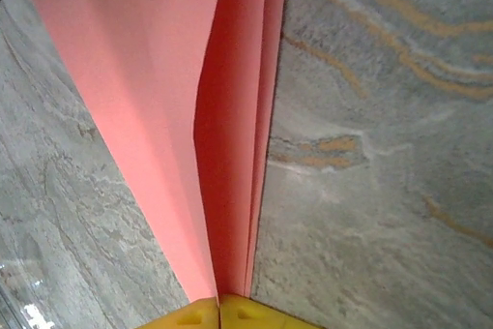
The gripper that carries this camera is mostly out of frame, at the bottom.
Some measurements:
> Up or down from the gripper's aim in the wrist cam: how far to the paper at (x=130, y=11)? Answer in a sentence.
Measured in the wrist cam image, the paper at (x=130, y=11)'s vertical distance from the end effector's aim line is 69 mm up.
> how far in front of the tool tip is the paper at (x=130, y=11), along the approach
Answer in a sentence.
In the gripper's forward direction, the gap from the tips to the paper at (x=130, y=11) measures 29 mm.
